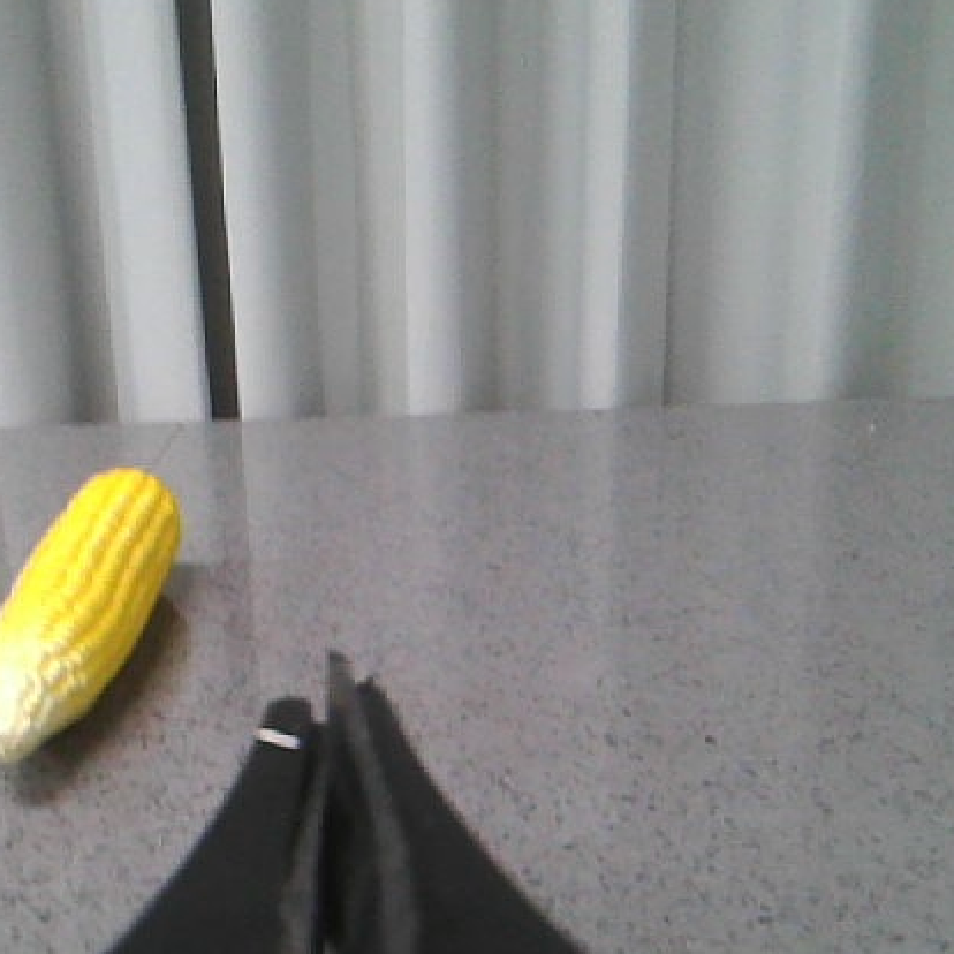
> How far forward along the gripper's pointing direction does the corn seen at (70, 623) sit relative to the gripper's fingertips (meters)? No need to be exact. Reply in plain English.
In the pointing direction, the distance still to close between the jaws and the corn seen at (70, 623) is 0.22m.
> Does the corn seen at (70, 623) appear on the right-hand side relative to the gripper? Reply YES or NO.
NO
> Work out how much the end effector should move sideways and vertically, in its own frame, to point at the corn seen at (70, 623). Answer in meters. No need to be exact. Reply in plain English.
The in-plane displacement from the gripper axis to the corn seen at (70, 623) amounts to 0.08m left and 0.10m down.
